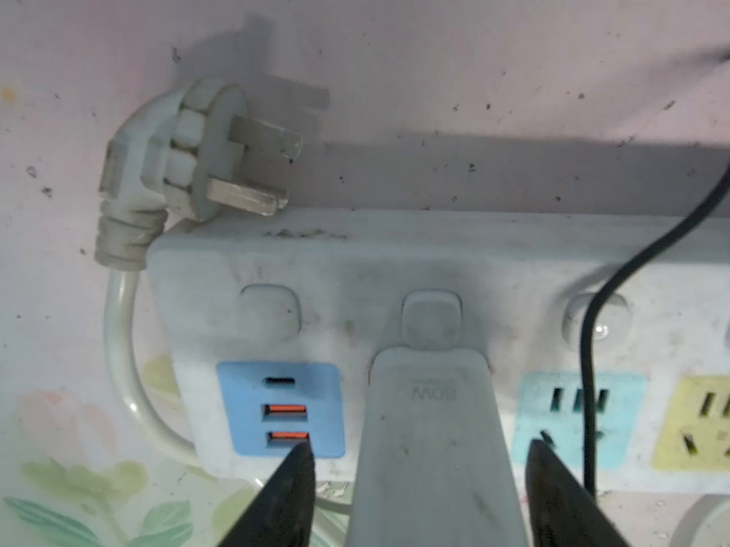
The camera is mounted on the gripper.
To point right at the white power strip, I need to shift 3.0 cm to the right and 4.3 cm up.
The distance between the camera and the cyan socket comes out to 10.9 cm.
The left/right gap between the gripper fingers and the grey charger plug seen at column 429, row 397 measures 0.4 cm to the right.
